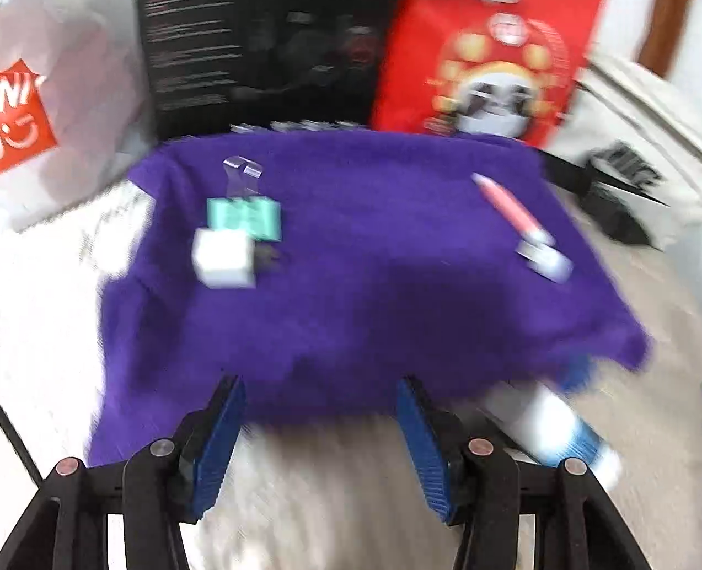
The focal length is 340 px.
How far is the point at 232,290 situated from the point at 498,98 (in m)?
0.309

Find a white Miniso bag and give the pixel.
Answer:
[7, 117]

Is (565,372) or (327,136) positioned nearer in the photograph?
(565,372)

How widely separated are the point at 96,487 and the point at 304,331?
140 millimetres

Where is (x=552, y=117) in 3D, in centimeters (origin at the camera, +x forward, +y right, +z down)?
(32.0, 24.9, -20.3)

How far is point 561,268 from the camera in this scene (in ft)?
0.775

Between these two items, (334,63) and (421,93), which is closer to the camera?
(334,63)

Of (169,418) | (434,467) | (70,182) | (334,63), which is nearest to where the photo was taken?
(434,467)

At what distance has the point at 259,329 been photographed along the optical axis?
18.4 centimetres

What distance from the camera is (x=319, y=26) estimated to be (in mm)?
212

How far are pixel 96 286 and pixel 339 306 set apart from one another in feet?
0.550

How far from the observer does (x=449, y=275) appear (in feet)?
0.753

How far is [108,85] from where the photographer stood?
0.174 m

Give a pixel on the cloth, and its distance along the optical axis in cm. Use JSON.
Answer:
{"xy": [354, 299], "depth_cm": 20.6}

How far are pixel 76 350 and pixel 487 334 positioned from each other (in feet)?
0.865

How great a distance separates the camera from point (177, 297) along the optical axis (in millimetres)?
171

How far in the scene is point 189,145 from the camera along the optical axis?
223mm

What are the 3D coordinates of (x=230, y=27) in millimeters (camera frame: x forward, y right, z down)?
(191, -86, -199)

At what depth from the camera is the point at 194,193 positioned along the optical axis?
21.8cm
